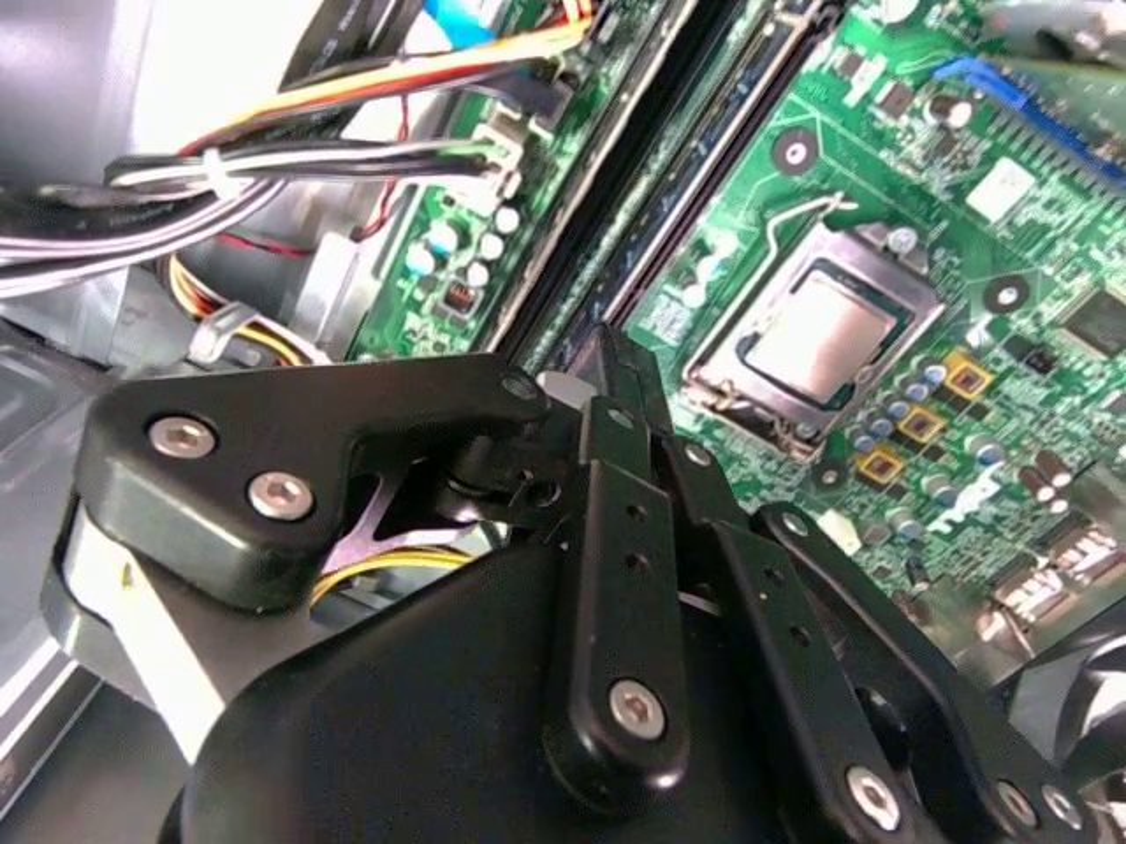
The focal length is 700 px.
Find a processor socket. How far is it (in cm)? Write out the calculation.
Position in the image: (806, 343)
Endpoints: (735, 423), (888, 251)
Size in pixels = sqrt((888 - 735)^2 + (423 - 251)^2) = 230 px
Real size ≈ 6.7 cm
Distance = focal length * real size / size in pixels = 700 * 6.7 / 230 = 20.4 cm
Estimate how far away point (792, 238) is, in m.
0.19
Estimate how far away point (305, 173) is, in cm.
14.1
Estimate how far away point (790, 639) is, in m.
0.09
